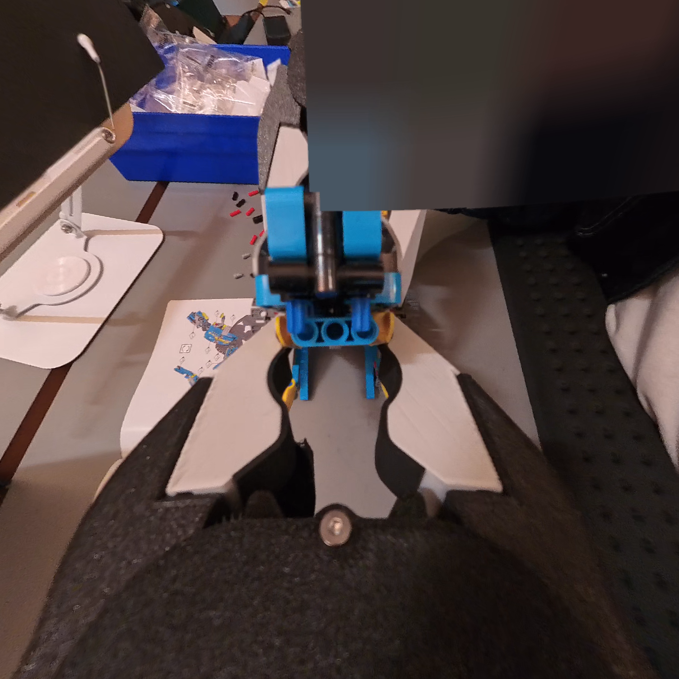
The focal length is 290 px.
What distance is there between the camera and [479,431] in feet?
0.243

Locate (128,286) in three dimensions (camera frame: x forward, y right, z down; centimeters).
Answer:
(36.6, -26.8, -6.7)

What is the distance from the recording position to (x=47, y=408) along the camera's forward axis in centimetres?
29.7

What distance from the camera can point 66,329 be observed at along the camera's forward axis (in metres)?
0.336

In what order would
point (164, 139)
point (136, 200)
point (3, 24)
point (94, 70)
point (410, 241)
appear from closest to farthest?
point (410, 241), point (3, 24), point (94, 70), point (164, 139), point (136, 200)

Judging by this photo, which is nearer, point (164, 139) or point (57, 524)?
point (57, 524)

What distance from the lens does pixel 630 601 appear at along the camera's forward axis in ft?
0.693

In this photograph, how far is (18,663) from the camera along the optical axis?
209 millimetres

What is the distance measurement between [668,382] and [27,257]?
0.716 meters

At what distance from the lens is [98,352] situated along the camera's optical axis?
1.072ft

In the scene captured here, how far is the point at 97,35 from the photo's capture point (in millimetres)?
287

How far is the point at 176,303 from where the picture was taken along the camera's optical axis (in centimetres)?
35.6

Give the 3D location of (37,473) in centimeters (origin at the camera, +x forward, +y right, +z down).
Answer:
(26.9, -28.1, 12.5)

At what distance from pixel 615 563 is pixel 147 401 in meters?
0.422

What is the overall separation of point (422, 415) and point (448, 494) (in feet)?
0.068

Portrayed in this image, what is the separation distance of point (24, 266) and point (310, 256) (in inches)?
20.26

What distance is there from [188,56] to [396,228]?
486mm

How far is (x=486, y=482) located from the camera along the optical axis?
63 millimetres

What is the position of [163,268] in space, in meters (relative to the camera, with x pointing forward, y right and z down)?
(0.383, -0.234, -0.094)

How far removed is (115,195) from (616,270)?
67.5 centimetres

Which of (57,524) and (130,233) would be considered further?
(130,233)

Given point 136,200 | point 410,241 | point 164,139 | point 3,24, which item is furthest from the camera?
point 136,200

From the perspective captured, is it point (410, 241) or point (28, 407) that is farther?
point (28, 407)
